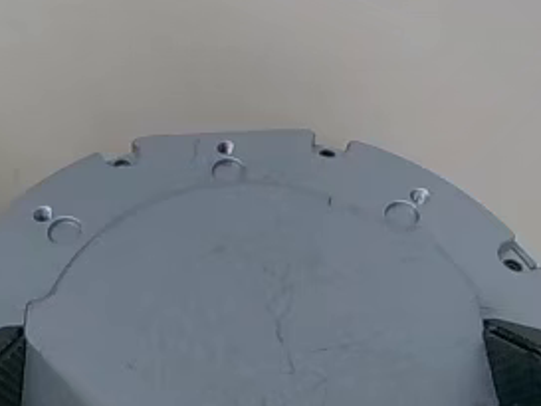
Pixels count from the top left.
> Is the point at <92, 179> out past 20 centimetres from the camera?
no
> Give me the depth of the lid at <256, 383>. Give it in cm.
9.1
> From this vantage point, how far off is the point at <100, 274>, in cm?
9.8
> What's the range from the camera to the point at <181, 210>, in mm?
106
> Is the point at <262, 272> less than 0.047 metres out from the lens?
no
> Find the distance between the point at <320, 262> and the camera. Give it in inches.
4.0
